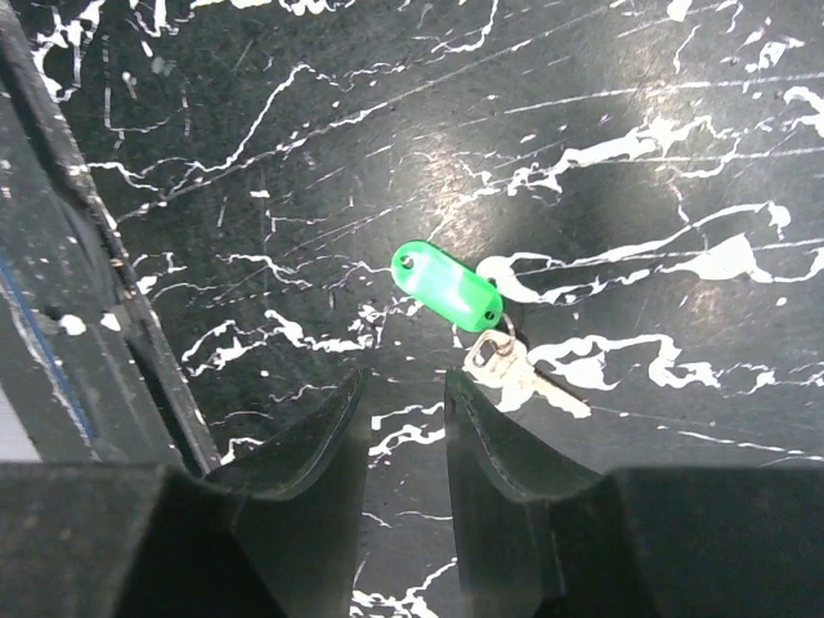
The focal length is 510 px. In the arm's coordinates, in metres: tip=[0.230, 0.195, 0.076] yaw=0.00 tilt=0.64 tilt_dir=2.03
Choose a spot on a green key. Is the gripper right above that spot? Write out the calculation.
Green key: pixel (428, 273)
Going straight down, the gripper lands at: (455, 322)
Offset right in the image ≈ -0.012 m
Offset up in the image ≈ 0.019 m
Image right, in the arm's axes = (cos(yaw), sin(yaw)) = (cos(0.00), sin(0.00)) = (1.000, 0.000)
Image up, in the arm's axes = (-sin(yaw), cos(yaw)) = (0.000, 1.000)
Move = offset right × image right + offset up × image up = -0.012 × (1.000, 0.000) + 0.019 × (0.000, 1.000) = (-0.012, 0.019) m
Target = tip + move = (0.230, 0.195) + (-0.012, 0.019) = (0.218, 0.214) m
Length of the move = √((-0.012)² + 0.019²) = 0.022 m
Lined up (within 0.02 m)? 0.022 ≥ 0.02, so no
